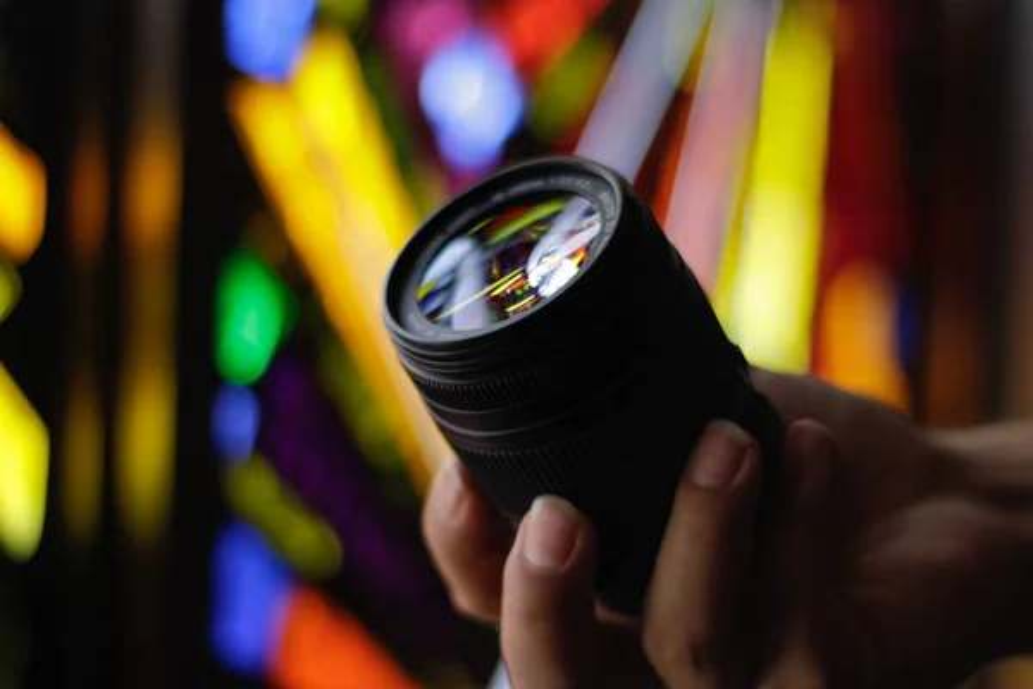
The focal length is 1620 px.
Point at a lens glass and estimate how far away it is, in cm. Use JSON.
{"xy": [508, 262], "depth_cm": 42.2}
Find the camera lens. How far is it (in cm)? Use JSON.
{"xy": [567, 353], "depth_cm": 38.2}
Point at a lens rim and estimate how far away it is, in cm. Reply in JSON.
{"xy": [476, 209], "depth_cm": 44.0}
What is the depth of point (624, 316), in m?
0.384
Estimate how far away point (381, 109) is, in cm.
65.8
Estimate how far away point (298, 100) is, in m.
0.633
